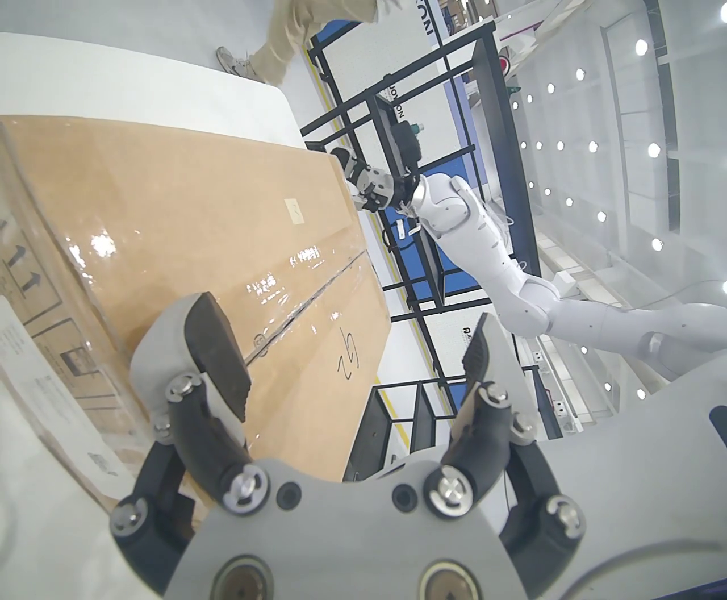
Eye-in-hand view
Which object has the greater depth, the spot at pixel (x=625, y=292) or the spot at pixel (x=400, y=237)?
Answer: spot at pixel (x=625, y=292)
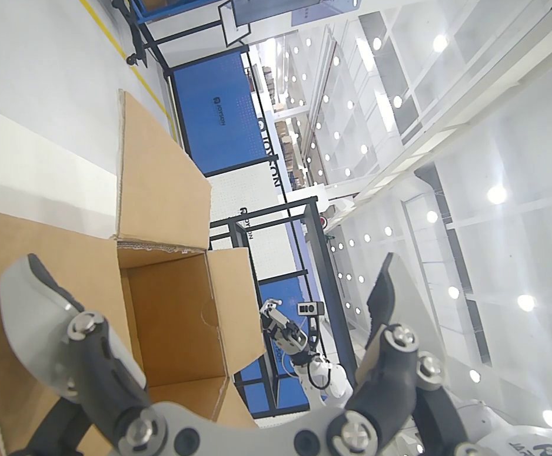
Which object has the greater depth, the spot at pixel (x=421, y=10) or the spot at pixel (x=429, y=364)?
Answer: spot at pixel (x=421, y=10)
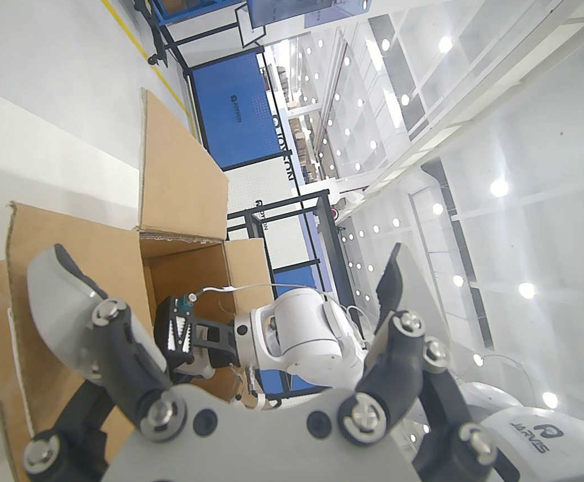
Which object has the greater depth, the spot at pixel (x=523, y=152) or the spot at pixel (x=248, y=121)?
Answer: spot at pixel (x=523, y=152)
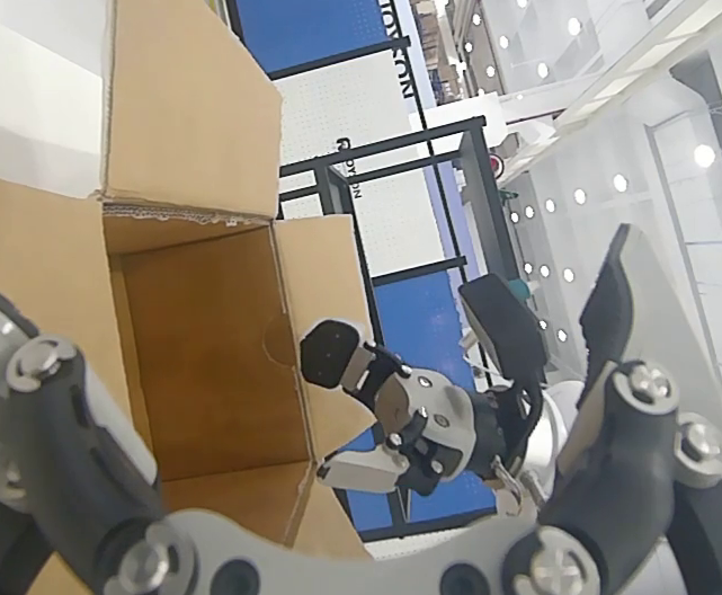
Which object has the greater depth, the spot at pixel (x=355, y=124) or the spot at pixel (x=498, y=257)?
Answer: spot at pixel (x=355, y=124)
